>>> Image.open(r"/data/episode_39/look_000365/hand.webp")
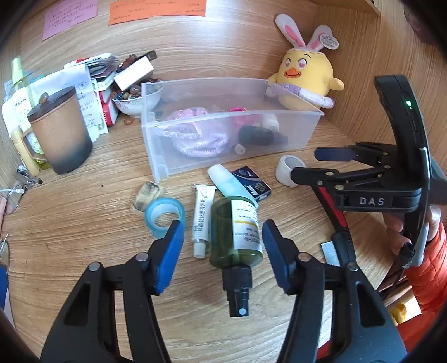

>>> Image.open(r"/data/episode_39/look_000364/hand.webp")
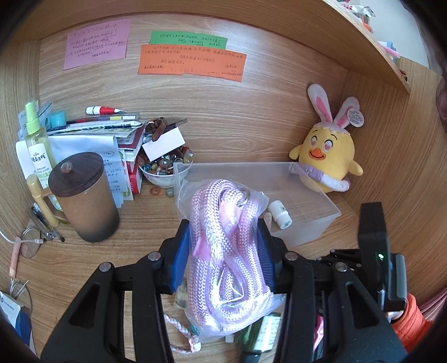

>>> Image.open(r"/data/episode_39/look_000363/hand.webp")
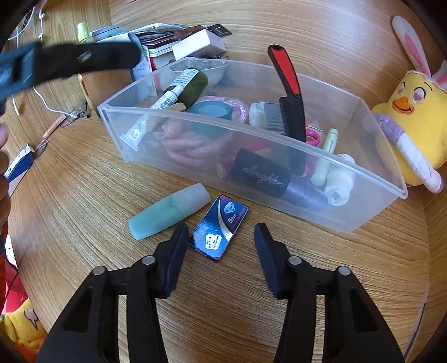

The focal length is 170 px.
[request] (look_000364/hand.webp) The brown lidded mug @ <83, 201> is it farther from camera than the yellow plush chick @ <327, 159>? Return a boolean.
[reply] false
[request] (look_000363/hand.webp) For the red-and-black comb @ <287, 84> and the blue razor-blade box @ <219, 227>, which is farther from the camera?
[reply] the red-and-black comb
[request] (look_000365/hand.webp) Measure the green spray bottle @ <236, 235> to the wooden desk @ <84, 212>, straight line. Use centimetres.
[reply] 17.5 centimetres
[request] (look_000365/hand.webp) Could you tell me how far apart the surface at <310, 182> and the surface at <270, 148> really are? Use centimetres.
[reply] 10.0 centimetres
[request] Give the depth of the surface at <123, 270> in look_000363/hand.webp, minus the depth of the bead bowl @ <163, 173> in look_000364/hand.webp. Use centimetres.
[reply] -21.6 centimetres
